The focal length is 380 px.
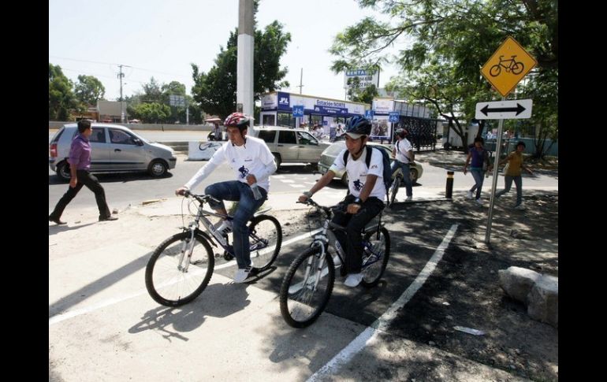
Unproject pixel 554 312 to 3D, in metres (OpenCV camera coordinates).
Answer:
(2.45, 1.18, 3.74)

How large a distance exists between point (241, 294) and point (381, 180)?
77.0 inches

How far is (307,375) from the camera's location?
9.40 feet

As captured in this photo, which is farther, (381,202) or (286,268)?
(286,268)

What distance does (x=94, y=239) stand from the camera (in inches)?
233

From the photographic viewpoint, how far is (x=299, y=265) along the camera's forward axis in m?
3.42

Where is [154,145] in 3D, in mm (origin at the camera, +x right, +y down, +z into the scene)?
(-5021, -1545, 12953)

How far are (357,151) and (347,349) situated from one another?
1.91m

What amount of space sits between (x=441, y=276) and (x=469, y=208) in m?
5.71

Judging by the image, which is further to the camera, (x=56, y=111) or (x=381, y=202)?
(x=56, y=111)

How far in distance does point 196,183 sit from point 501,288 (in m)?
3.81

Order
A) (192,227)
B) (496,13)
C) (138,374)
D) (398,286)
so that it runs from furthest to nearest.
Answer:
(496,13) → (398,286) → (192,227) → (138,374)

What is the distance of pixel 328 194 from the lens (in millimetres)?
11227

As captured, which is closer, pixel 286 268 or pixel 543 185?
pixel 286 268

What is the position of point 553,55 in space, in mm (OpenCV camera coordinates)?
(5954, -3236, 9148)

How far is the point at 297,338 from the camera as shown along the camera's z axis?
3.37 meters

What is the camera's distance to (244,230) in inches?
166

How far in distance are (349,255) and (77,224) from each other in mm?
5240

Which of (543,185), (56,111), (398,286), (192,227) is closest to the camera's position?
(192,227)

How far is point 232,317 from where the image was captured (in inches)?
146

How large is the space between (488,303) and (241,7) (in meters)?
6.61

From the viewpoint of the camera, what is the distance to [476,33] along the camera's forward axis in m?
8.80

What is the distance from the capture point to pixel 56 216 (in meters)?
6.65
